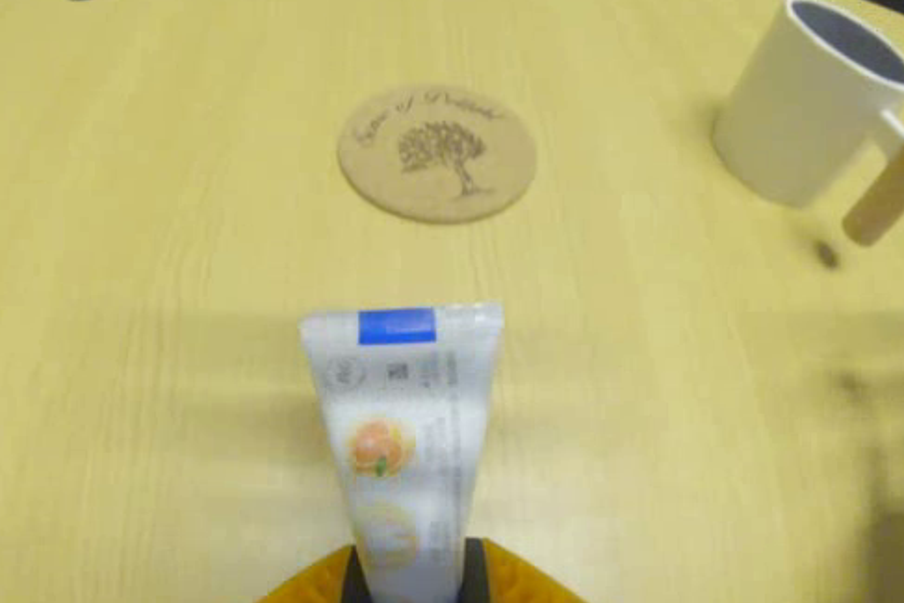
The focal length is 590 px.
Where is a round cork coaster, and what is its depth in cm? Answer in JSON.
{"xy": [437, 141], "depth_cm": 28.1}
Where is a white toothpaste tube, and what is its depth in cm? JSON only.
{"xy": [403, 360], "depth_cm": 10.9}
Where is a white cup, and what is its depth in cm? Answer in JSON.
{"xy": [825, 86], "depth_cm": 20.7}
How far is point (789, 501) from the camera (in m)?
0.194
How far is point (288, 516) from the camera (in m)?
0.184
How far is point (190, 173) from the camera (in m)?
0.263
